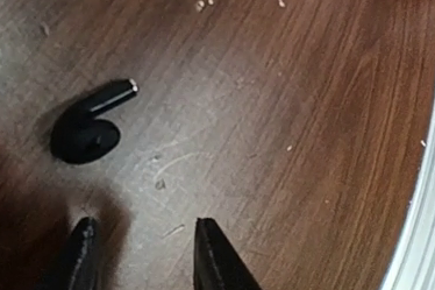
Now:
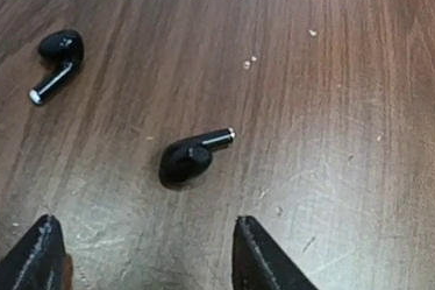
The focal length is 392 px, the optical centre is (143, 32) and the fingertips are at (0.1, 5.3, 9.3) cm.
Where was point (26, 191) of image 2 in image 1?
out of view
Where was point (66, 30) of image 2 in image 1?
out of view
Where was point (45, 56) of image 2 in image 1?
out of view
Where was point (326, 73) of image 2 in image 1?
[273, 54]
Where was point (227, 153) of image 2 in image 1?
[134, 101]
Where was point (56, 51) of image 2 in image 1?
out of view
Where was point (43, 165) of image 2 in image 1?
out of view
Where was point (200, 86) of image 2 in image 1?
[140, 7]
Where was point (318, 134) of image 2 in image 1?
[235, 117]
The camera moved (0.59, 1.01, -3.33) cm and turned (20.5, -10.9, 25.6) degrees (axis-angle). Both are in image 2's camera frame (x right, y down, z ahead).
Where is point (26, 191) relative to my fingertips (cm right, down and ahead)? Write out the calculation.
Same point in image 1: out of view, so can't triangulate
Depth by eye ~ 12.1 cm
Right of the camera ~ -4.0 cm
Down from the camera ~ 5.4 cm
From the fingertips = (right, down, depth) - fingertips = (-4.0, 5.4, 12.1) - (0.1, 5.3, 9.3) = (-4.1, 0.1, 2.8) cm
Between the fingers? no
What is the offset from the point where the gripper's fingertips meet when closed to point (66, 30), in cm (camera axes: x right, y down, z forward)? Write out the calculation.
Same point in image 1: out of view, so can't triangulate
Depth by eye ~ 15.5 cm
Right of the camera = (x - centre x) * depth / focal length = (66 - 143) * 15.5 / 392 = -3.0 cm
Down from the camera = (y - centre y) * depth / focal length = (30 - 32) * 15.5 / 392 = -0.1 cm
From the fingertips = (right, down, depth) - fingertips = (-3.0, -0.1, 15.5) - (0.1, 5.3, 9.3) = (-3.1, -5.4, 6.2) cm
Between the fingers? no
